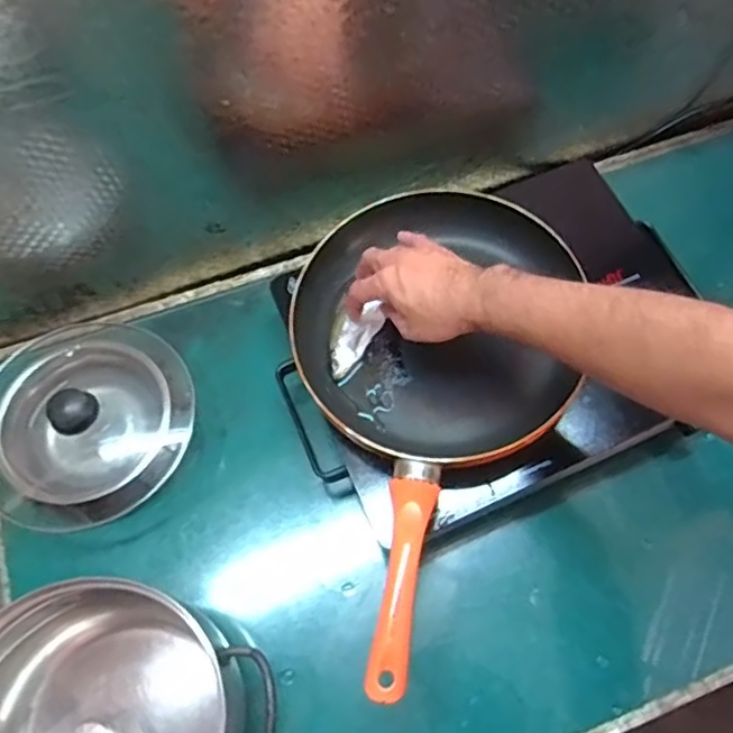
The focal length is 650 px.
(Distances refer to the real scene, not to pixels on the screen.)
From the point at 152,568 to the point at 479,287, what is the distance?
1.371 feet

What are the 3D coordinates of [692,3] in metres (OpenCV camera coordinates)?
(0.371, -0.413, 0.724)

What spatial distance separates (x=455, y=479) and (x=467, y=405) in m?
0.073

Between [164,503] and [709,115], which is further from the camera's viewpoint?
[709,115]

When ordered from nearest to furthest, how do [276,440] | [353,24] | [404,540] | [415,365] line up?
[404,540]
[353,24]
[415,365]
[276,440]

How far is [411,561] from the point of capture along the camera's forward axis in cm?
50.7

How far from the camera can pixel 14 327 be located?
2.496ft

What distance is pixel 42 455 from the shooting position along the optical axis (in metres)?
0.675

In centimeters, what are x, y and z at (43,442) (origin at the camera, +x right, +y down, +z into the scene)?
(-31.6, 7.6, 67.5)

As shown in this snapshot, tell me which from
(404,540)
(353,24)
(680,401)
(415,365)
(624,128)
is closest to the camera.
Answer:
(680,401)

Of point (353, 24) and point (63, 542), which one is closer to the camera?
point (353, 24)

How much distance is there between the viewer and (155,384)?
701 mm

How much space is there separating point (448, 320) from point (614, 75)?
17.79 inches

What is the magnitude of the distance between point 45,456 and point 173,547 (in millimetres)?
155

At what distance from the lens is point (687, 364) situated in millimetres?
385

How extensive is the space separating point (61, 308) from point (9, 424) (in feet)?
0.517

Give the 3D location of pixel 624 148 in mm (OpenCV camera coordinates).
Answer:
(366, -308, 903)

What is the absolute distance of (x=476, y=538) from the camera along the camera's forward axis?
0.622 meters

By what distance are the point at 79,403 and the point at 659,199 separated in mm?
755

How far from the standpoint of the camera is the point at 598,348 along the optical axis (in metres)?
0.439

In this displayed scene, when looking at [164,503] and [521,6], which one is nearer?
[521,6]

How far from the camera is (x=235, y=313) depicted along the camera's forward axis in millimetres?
780

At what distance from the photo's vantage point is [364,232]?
699mm
